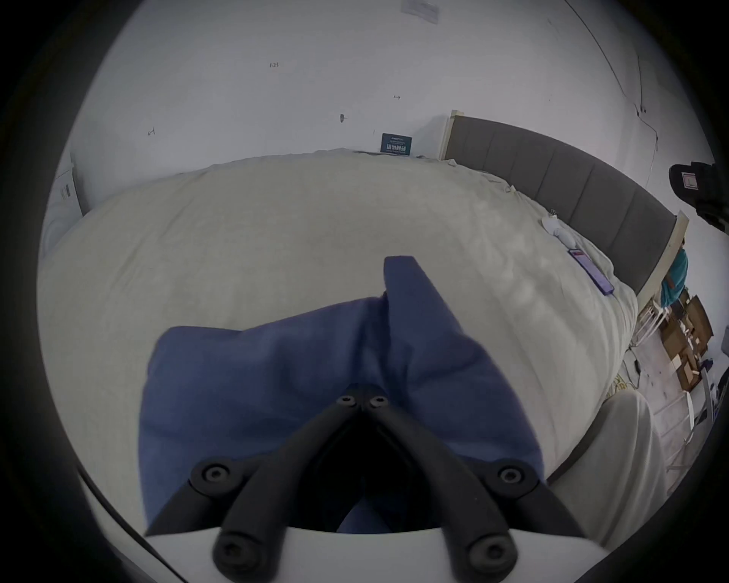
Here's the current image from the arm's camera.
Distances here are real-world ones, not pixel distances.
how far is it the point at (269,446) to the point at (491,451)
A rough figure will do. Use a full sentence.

The point at (491,451) lies at a distance from the point at (269,446) of about 0.13m.

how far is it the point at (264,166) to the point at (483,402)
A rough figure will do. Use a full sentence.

The point at (483,402) lies at a distance from the point at (264,166) of about 0.76m.

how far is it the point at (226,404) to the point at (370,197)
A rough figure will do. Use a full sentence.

The point at (370,197) lies at a distance from the point at (226,404) of about 0.39m.

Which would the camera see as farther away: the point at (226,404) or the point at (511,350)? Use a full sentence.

For the point at (226,404) versus the point at (511,350), the deeper object is the point at (511,350).

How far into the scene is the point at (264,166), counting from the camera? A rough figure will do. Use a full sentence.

The depth of the point at (264,166) is 0.56m.

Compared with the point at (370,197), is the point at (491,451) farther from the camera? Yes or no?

no

